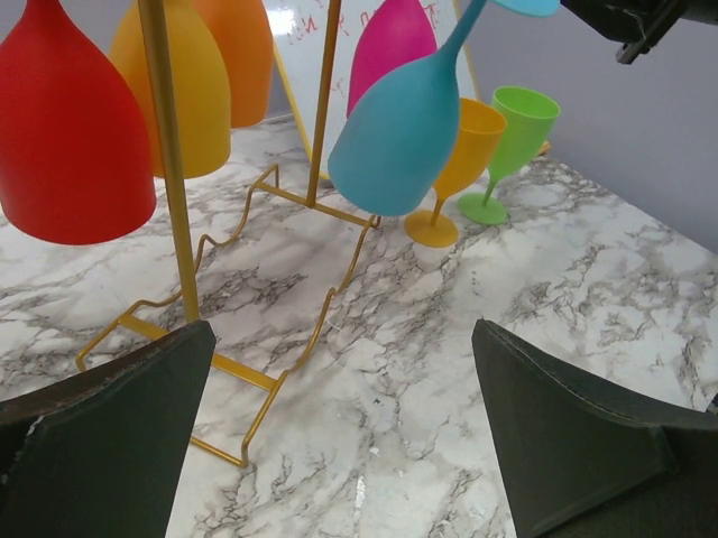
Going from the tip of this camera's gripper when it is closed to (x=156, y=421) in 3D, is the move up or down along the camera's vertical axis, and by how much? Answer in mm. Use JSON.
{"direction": "down", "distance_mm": 18}

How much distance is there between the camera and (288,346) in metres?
0.435

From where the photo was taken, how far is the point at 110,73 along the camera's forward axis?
22.1 centimetres

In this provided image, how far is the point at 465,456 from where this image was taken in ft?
1.261

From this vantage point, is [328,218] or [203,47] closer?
[203,47]

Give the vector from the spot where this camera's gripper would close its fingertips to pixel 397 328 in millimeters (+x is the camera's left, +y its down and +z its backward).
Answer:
(-44, 39, -323)

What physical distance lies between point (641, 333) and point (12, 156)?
0.606 metres

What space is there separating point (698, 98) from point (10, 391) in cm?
89.9

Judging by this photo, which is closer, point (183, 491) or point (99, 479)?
point (99, 479)

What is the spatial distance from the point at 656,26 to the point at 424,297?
0.322 metres

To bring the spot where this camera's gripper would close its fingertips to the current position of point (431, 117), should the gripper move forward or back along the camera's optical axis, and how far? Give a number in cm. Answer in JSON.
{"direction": "forward", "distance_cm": 12.9}

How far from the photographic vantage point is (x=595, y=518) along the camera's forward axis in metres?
0.074

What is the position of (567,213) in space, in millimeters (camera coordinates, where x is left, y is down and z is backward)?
(-317, -95, -678)

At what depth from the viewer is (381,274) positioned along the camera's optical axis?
526 mm

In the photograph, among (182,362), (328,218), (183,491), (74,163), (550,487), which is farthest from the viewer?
(328,218)

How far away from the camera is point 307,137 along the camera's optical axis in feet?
1.938

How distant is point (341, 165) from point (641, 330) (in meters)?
0.431

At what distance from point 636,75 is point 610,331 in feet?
1.412

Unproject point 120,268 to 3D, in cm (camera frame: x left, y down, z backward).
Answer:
(26.2, -0.7, -47.2)

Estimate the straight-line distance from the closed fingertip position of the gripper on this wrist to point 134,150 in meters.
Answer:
0.177

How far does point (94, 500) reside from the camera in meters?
0.083

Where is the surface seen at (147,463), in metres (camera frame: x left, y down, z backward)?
(0.051, 0.045, -0.103)

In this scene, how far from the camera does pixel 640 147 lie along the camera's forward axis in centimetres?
71.1

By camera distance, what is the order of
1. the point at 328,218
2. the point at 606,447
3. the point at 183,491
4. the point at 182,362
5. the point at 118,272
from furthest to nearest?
1. the point at 328,218
2. the point at 118,272
3. the point at 183,491
4. the point at 182,362
5. the point at 606,447

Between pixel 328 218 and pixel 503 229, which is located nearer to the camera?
pixel 328 218

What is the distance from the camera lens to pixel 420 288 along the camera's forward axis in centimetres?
51.9

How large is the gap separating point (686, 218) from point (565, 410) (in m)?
0.794
